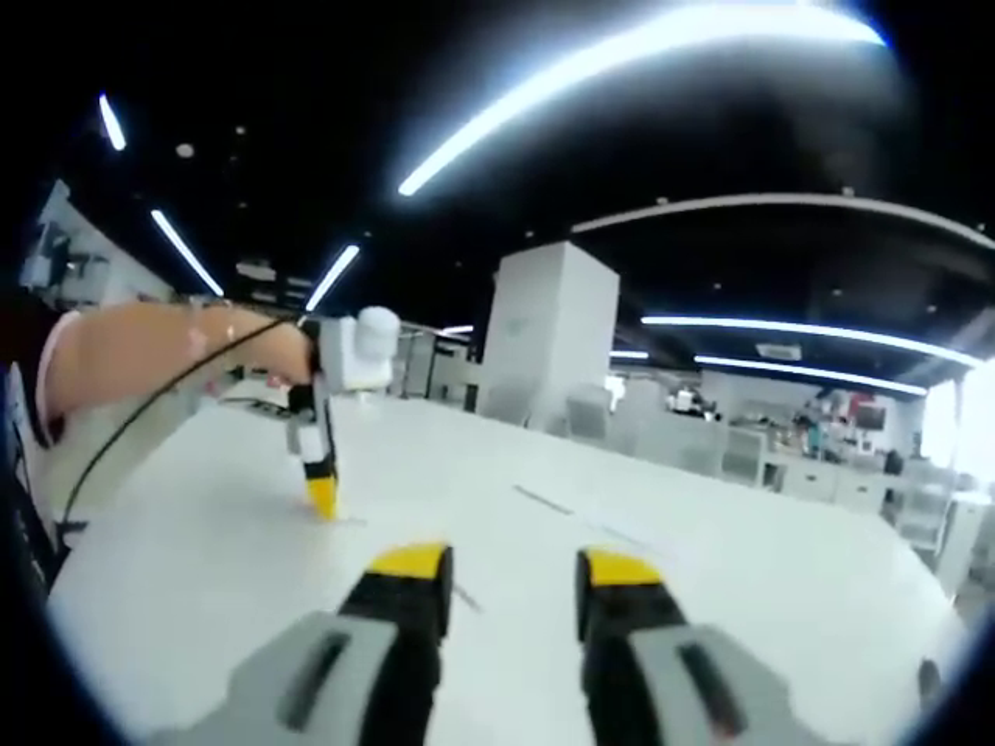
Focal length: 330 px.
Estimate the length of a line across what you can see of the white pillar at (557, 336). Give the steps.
Physical size ≈ 125.8 cm
Endpoints: (489, 326), (611, 344)
Size in pixels = √((611 − 489)² + (344 − 326)²) = 123 px
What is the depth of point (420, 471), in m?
0.503
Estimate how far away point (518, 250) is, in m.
3.372
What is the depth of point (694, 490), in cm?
60.2
